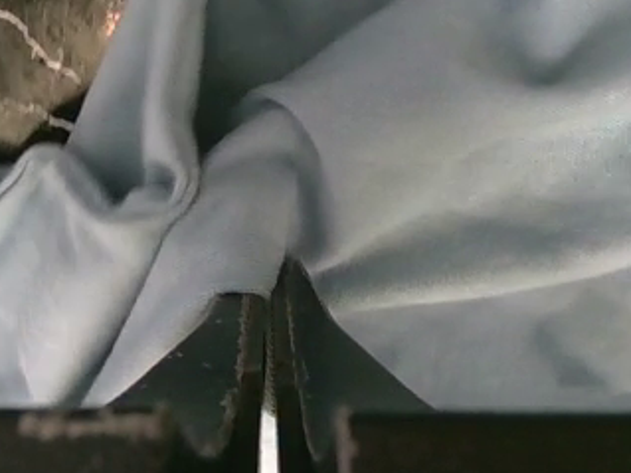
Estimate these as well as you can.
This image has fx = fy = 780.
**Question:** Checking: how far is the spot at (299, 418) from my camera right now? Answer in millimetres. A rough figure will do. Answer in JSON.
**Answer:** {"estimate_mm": 76}

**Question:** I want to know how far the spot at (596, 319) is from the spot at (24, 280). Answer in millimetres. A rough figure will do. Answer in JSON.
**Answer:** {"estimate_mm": 130}

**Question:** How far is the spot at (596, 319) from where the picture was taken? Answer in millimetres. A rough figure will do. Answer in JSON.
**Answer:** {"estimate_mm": 186}

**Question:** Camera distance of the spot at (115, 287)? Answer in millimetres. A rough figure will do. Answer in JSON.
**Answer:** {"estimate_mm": 156}

